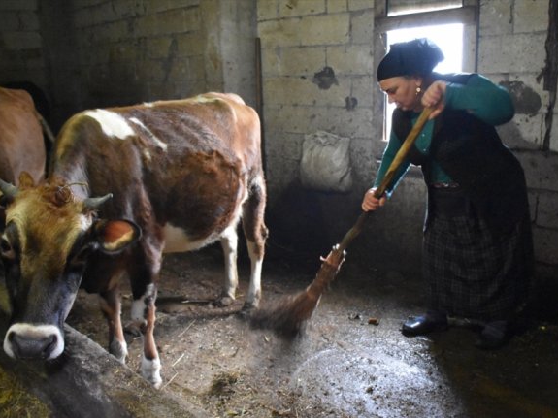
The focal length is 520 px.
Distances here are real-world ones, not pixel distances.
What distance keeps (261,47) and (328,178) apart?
62.7 inches

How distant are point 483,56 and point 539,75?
410 millimetres

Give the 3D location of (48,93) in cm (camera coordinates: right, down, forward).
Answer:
(-375, -188, 837)

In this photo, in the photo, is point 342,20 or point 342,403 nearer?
point 342,403

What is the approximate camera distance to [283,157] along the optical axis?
17.6ft

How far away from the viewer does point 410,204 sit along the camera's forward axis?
14.6 ft

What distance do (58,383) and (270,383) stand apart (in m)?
1.22

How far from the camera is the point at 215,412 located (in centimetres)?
278

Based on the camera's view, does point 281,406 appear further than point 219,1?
No

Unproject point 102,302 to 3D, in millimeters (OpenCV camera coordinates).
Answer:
(-1020, 538, 2978)

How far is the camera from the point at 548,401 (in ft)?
9.18

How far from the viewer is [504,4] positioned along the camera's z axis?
362 centimetres

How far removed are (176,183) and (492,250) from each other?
193cm

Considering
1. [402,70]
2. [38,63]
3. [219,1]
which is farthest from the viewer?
[38,63]

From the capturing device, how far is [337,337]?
11.7ft

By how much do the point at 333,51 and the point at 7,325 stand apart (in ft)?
11.3

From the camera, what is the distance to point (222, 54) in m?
5.26

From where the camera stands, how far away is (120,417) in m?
1.93

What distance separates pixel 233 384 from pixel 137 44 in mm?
4929

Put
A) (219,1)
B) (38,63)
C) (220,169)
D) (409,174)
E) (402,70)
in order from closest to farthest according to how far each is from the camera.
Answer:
(402,70)
(220,169)
(409,174)
(219,1)
(38,63)

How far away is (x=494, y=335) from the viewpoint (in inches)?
129

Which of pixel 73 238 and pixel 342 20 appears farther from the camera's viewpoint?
pixel 342 20

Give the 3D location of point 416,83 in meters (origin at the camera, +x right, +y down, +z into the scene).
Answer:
(0.74, -0.67, 2.77)
